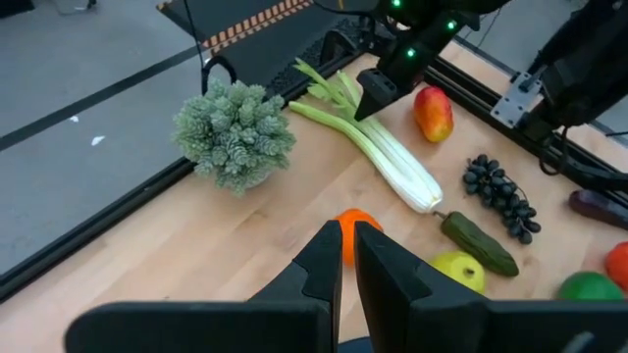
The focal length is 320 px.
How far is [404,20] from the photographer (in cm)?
41.2

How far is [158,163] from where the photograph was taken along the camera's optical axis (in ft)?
4.71

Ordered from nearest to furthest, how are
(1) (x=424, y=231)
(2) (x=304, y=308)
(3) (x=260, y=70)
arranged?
(2) (x=304, y=308) → (1) (x=424, y=231) → (3) (x=260, y=70)

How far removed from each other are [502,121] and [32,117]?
188.2cm

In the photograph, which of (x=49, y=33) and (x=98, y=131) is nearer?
(x=98, y=131)

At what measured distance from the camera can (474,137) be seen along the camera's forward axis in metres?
0.61

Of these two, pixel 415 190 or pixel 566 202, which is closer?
pixel 415 190

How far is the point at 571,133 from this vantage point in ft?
2.13

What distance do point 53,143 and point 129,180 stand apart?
40.0cm

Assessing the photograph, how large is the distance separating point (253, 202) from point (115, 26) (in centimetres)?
197.3

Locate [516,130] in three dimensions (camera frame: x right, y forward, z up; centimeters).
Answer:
(38.6, 60.8, 9.4)

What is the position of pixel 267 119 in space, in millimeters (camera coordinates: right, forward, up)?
(-59, 380, 72)

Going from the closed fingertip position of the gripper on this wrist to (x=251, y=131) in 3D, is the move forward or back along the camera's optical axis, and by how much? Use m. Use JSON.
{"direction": "forward", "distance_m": 0.270}

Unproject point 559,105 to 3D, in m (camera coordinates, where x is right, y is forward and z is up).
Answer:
(0.404, 0.522, 0.123)

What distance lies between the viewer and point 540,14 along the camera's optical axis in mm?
2793

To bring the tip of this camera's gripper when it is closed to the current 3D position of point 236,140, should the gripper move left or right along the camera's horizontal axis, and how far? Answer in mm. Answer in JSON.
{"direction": "left", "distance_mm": 105}

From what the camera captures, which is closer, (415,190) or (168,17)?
(415,190)

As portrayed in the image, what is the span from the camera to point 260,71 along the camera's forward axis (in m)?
1.81

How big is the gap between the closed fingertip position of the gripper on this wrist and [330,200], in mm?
380

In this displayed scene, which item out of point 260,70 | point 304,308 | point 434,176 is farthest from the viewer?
point 260,70

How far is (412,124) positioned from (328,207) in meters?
0.25

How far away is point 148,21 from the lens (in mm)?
1906

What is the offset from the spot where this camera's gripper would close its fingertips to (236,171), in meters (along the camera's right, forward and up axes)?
(-0.107, 0.277, 0.030)

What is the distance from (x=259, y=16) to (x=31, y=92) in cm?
131.8

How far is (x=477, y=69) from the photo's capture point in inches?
28.21

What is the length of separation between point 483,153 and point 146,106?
1.56 meters

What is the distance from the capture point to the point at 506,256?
18.01 inches
